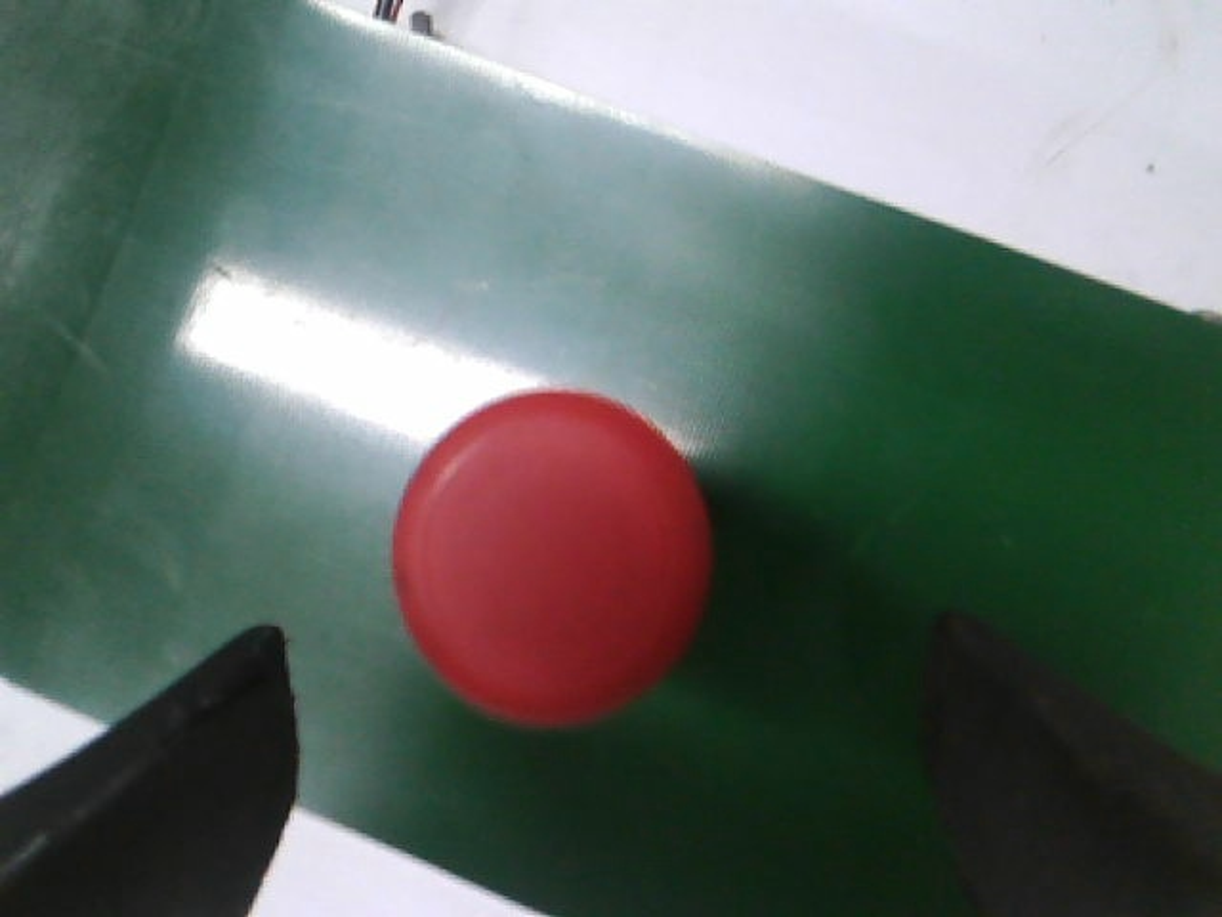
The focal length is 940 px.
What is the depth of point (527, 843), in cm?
18.0
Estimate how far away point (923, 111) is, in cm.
25.7
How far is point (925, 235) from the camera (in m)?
0.184
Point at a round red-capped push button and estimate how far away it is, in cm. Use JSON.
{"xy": [554, 545], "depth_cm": 11.3}
